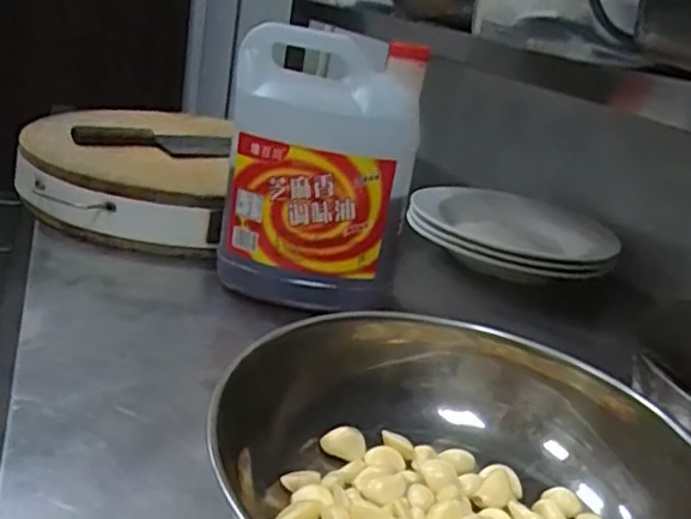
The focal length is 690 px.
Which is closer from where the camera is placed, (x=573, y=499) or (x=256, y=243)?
(x=573, y=499)

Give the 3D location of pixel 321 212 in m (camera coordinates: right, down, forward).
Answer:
(-0.025, -0.048, 0.705)

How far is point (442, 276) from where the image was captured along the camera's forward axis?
104.7cm

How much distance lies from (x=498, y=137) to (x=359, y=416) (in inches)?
42.92

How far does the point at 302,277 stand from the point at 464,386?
0.25 m

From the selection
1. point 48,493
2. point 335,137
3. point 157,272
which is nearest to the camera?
point 48,493

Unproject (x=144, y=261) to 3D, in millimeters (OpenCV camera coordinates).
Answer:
(-252, 3, 857)

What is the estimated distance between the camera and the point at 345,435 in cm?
52.4

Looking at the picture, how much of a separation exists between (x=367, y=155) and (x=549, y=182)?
0.87 meters

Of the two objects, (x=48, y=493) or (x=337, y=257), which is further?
(x=337, y=257)

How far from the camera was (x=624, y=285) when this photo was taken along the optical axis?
0.98m

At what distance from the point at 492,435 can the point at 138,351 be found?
320 mm

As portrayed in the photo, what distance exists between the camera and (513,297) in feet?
3.38

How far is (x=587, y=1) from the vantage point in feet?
1.95

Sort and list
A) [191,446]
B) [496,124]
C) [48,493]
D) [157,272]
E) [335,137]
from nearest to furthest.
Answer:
1. [48,493]
2. [191,446]
3. [335,137]
4. [157,272]
5. [496,124]

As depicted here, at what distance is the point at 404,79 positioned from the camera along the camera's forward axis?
0.68 m

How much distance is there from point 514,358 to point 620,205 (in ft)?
3.40

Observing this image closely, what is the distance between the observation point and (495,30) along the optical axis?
70.8cm

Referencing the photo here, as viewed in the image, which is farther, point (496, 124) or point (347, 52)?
point (496, 124)

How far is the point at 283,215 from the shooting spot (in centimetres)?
70.8

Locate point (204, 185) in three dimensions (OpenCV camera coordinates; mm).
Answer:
(-218, -115, 1058)

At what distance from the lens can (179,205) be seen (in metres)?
0.82

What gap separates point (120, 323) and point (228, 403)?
0.21 metres
